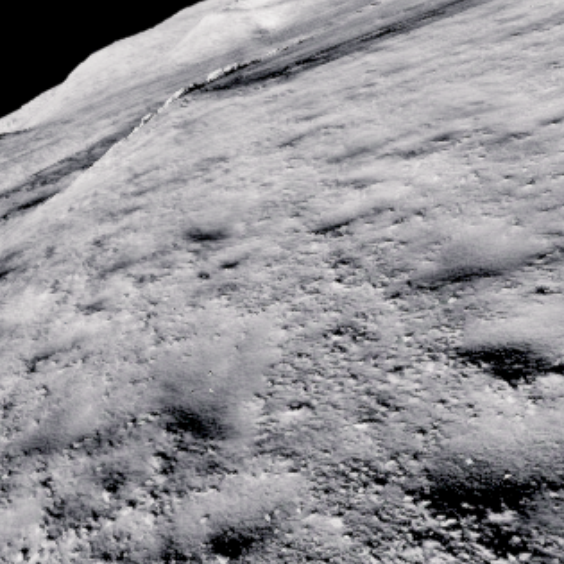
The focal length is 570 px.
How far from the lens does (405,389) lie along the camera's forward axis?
4.11m

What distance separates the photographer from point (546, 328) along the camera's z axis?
406 cm

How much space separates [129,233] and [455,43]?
7295mm

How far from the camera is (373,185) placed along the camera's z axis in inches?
292

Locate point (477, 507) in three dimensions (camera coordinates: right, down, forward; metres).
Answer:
(0.94, 1.09, 3.15)

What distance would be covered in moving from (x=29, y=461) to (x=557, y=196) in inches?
209

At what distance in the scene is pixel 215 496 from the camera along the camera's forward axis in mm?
3903

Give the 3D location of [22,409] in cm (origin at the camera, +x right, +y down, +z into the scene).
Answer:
(-285, 136, 619)

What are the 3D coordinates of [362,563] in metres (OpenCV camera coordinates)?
(0.37, 1.36, 3.11)

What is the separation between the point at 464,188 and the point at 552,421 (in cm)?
343

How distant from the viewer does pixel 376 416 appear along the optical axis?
399 cm

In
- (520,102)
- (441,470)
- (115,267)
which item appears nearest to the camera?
(441,470)

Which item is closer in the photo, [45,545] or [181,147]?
[45,545]

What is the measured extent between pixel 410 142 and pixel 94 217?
8.21m

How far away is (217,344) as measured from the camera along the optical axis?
223 inches

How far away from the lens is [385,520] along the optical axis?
3.28 metres

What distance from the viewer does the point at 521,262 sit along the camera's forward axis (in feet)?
15.7

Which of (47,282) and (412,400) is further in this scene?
(47,282)

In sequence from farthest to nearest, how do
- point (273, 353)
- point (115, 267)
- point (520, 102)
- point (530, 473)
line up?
point (115, 267), point (520, 102), point (273, 353), point (530, 473)

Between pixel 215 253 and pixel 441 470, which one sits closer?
pixel 441 470

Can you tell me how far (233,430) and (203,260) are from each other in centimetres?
367

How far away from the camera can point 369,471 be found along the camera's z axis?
3607 millimetres

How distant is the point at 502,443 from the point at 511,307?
4.14ft
